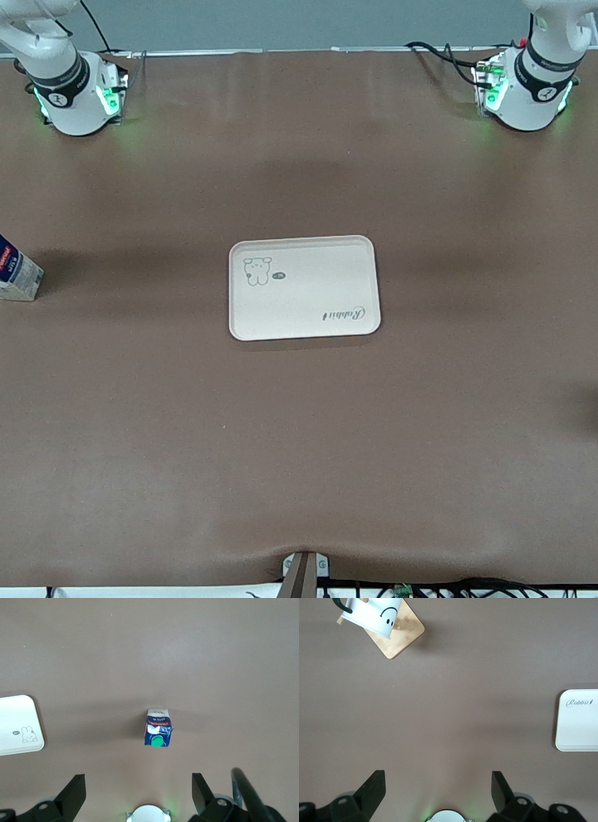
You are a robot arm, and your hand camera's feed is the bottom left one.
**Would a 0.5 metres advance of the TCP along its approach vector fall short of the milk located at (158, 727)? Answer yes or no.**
No.

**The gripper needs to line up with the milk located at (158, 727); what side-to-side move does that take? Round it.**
3 centimetres right.

